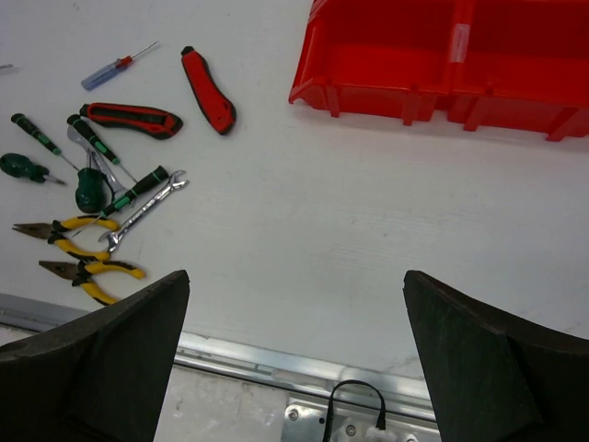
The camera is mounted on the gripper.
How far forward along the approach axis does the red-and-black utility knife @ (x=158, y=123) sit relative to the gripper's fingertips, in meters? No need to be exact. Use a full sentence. For the fingertips to be even with the red-and-black utility knife @ (x=158, y=123), the arm must advance 0.34 meters.
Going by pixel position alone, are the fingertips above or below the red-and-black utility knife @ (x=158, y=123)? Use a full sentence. The fingertips appear below the red-and-black utility knife @ (x=158, y=123) in the frame.
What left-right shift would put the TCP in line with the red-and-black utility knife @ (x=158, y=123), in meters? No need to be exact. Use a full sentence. The arm's lateral step to align the jaws with the red-and-black utility knife @ (x=158, y=123) is 0.18 meters left.
